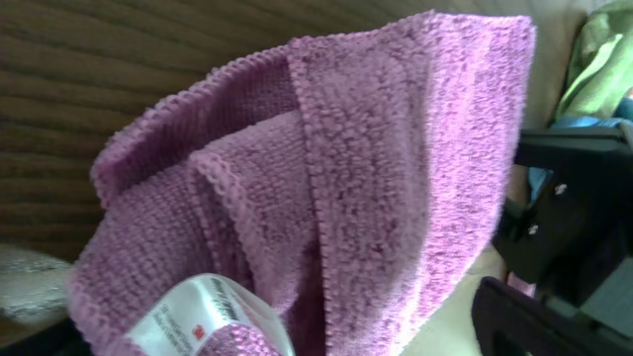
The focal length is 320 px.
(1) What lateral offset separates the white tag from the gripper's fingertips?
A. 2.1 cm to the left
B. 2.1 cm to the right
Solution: A
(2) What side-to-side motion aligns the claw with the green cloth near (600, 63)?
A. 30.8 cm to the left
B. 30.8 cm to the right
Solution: B
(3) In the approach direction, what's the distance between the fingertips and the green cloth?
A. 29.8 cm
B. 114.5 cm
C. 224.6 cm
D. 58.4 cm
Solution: A
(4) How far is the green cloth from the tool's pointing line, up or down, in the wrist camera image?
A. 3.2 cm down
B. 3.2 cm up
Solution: B
